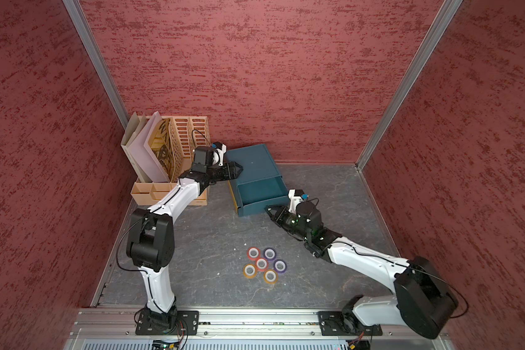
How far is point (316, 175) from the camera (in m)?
1.183
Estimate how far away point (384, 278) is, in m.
0.484
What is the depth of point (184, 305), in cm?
79.2
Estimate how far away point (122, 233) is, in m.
1.019
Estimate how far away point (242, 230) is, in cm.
99.3
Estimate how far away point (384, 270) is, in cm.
48.1
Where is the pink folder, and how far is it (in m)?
(151, 172), 0.998 m
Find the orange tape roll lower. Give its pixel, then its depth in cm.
(270, 276), 86.0 cm
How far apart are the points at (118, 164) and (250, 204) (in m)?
0.650
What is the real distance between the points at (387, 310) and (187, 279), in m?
0.640
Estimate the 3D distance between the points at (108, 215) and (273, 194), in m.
0.690
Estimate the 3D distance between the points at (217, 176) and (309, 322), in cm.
59.6
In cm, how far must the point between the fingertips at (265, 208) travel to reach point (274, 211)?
4.3
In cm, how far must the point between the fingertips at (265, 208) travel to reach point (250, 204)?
6.7
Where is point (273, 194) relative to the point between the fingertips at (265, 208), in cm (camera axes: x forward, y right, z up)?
8.1, 3.7, 4.9
